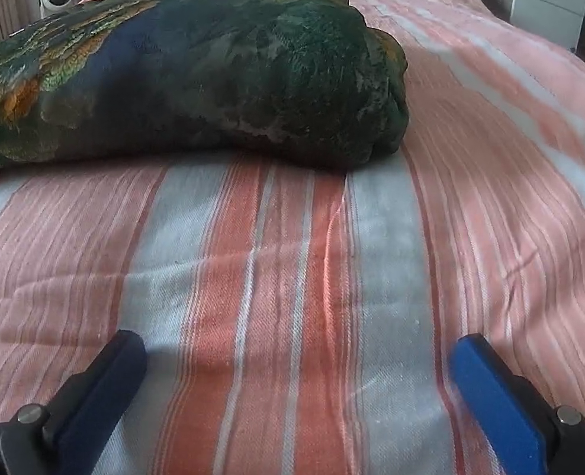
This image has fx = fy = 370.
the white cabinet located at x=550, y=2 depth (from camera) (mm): 1028
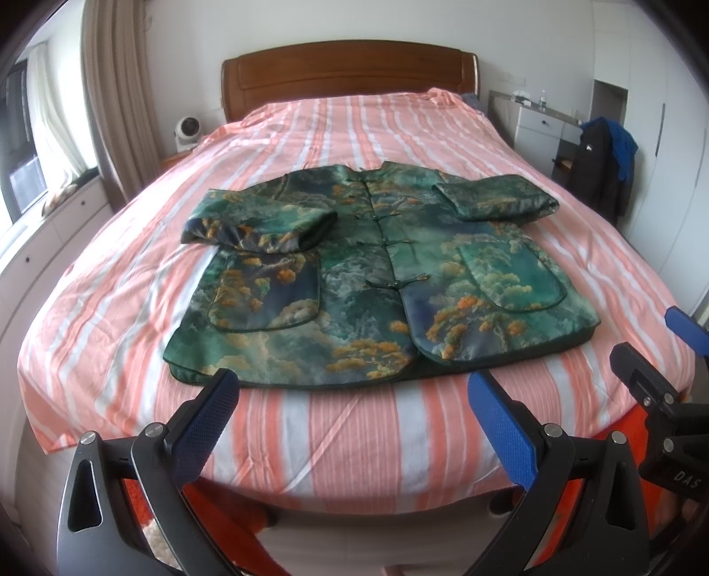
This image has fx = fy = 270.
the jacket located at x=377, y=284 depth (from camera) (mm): 296
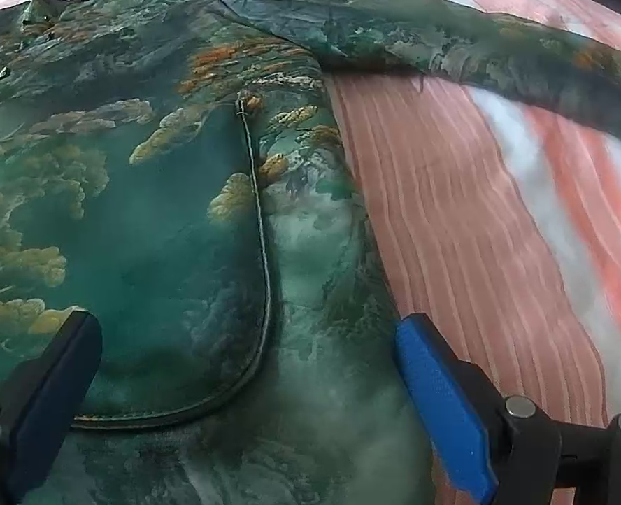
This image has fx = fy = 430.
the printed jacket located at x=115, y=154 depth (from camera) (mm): 168
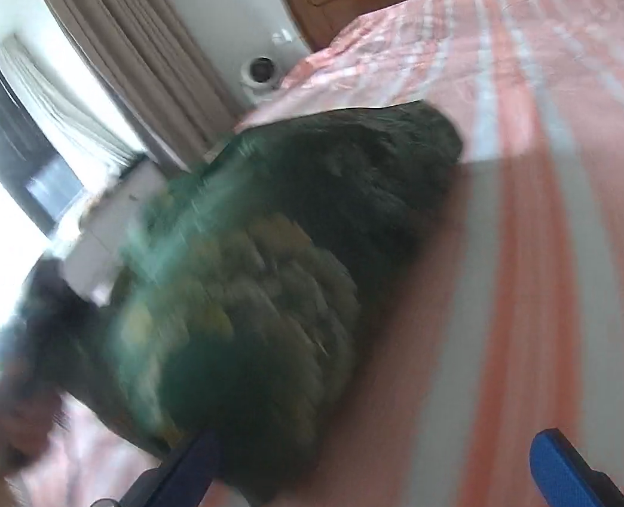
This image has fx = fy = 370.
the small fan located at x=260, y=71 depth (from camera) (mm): 1921
